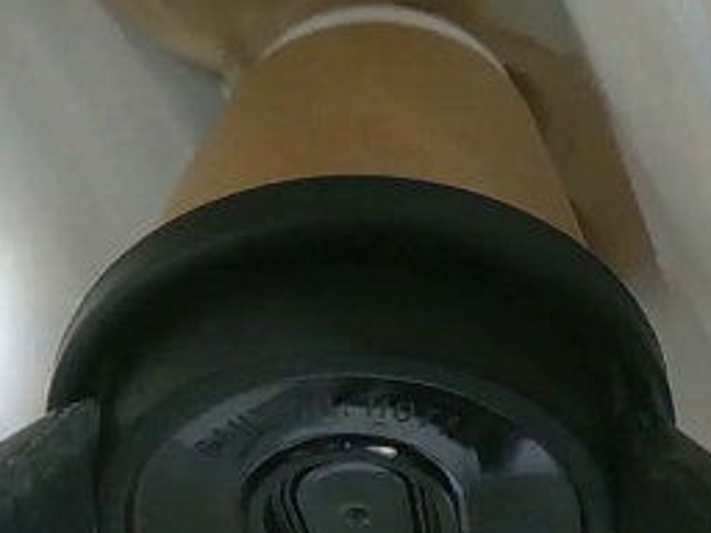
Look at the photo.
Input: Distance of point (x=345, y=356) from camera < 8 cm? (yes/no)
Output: no
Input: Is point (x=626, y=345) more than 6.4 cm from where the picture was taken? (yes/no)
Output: yes
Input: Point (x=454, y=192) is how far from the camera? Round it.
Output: 14 cm
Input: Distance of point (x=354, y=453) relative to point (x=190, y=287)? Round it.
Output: 3 cm
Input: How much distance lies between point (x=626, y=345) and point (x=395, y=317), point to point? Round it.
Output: 3 cm
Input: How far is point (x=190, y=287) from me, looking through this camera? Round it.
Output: 14 cm
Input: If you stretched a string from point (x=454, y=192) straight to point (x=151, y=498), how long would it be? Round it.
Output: 6 cm
